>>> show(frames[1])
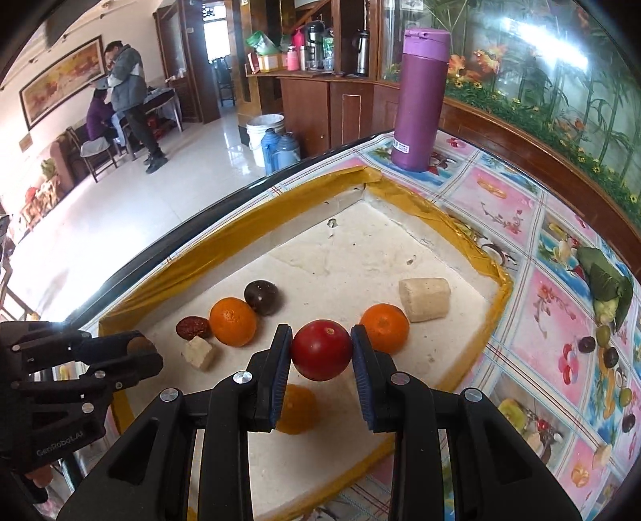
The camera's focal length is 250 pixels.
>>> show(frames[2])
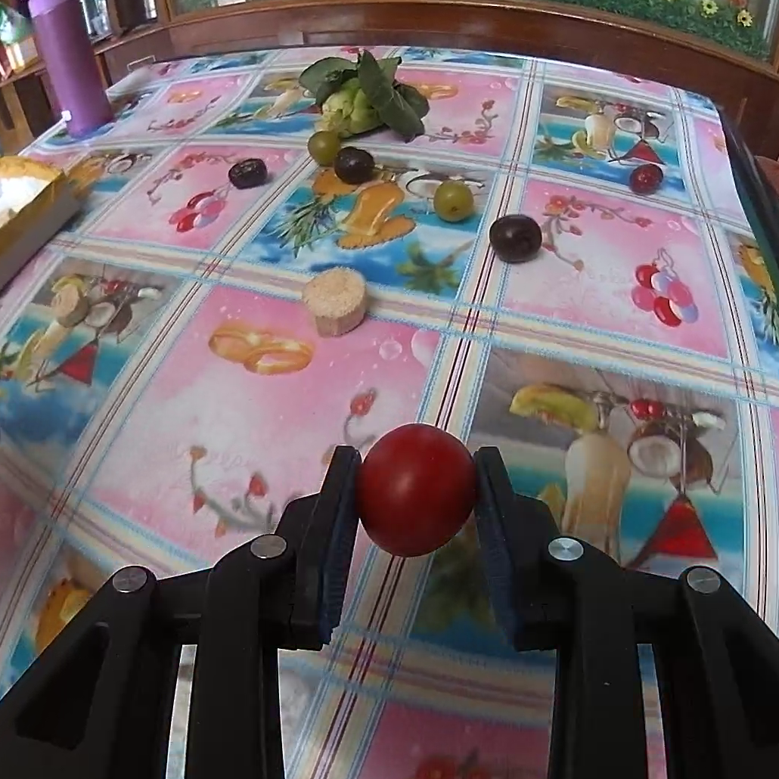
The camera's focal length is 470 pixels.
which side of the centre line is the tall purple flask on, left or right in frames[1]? right
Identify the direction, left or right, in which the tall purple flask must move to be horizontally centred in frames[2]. right
